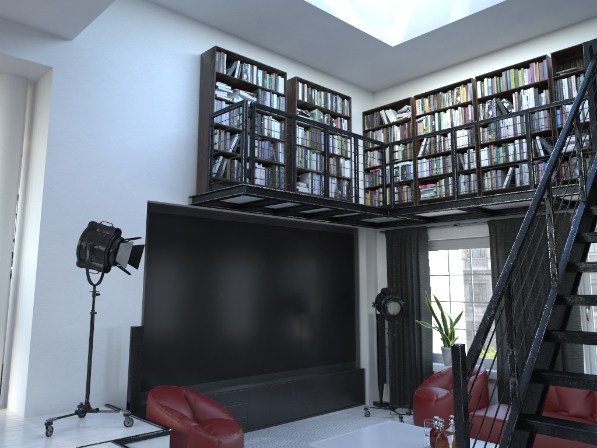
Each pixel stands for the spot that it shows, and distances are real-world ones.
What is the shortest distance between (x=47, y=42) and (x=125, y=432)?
3.39m

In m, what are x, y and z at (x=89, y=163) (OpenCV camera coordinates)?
(-1.93, -0.37, 4.78)

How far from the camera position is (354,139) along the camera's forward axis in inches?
239

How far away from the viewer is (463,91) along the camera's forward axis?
21.3 feet

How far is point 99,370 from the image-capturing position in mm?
4630

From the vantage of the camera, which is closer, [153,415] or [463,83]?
[153,415]

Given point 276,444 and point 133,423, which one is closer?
point 133,423

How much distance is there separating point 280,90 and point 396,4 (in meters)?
1.83

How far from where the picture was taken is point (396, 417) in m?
6.36

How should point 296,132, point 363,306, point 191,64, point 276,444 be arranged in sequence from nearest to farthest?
point 276,444
point 191,64
point 296,132
point 363,306

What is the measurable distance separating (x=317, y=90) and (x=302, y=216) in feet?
5.54

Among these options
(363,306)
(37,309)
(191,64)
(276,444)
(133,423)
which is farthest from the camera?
(363,306)

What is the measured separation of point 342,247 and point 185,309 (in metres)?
2.59

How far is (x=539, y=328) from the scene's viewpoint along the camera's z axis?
255 centimetres

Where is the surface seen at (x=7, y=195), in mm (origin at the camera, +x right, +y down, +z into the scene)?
(-2620, -73, 4648)

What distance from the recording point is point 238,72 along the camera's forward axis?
19.1 feet

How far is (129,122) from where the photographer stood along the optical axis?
5.11 m

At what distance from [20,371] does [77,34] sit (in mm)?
2991

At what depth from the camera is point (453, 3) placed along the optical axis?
5842 mm

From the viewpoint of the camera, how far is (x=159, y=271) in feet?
17.3

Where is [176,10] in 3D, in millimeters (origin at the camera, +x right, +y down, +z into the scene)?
(-1320, -2086, 5584)

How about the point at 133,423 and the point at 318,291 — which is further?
the point at 318,291

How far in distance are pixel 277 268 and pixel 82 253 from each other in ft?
9.10
